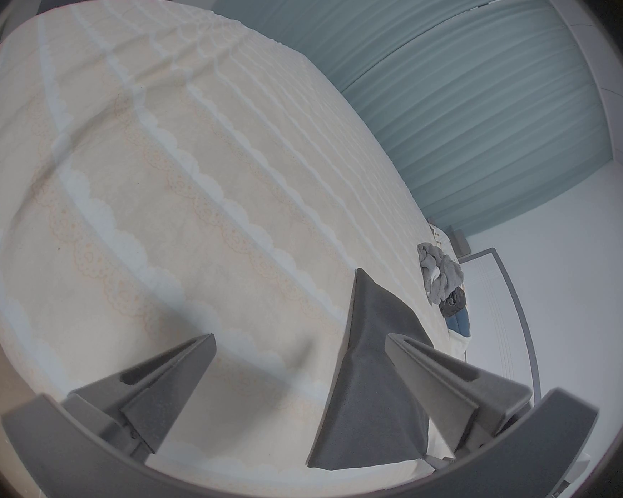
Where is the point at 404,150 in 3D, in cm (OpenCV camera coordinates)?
(75.9, -78.5, 131.4)

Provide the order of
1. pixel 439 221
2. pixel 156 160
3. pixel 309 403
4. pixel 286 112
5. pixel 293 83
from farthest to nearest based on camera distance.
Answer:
pixel 439 221 → pixel 293 83 → pixel 286 112 → pixel 309 403 → pixel 156 160

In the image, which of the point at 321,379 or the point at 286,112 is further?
the point at 286,112

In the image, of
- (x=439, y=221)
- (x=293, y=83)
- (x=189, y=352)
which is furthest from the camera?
(x=439, y=221)

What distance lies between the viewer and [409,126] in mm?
1182

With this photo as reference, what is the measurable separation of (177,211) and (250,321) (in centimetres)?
9.0

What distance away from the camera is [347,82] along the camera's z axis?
110.9 centimetres

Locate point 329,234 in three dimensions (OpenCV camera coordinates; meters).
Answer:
(0.022, -0.018, 0.226)

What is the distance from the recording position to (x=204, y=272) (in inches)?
4.22

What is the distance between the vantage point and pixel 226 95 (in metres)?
0.180

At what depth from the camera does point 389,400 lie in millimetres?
160

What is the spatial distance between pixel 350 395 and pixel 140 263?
0.189 meters

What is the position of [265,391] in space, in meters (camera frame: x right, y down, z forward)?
(-0.029, 0.096, 0.103)

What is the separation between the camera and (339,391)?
142 mm

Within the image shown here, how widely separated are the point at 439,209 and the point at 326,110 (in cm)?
155.5

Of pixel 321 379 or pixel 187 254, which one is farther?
pixel 321 379

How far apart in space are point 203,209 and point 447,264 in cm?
71.3

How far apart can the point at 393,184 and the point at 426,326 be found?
58.0cm

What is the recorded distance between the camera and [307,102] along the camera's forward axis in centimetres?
37.4

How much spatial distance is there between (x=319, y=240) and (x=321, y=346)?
0.110m

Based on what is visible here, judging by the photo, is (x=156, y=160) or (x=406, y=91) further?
(x=406, y=91)

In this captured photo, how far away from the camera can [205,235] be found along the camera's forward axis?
4.56 inches

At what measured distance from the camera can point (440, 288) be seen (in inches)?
19.68
